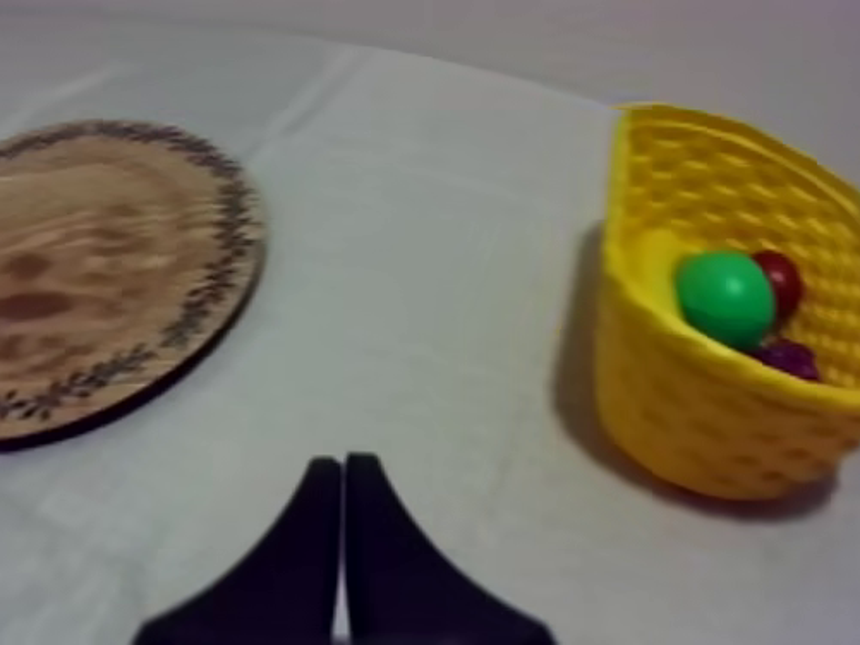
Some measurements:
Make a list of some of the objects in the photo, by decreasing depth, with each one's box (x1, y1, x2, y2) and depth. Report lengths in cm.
red ball: [752, 250, 805, 326], 35.7 cm
green ball: [675, 252, 776, 350], 32.6 cm
purple toy grape: [752, 338, 821, 383], 30.6 cm

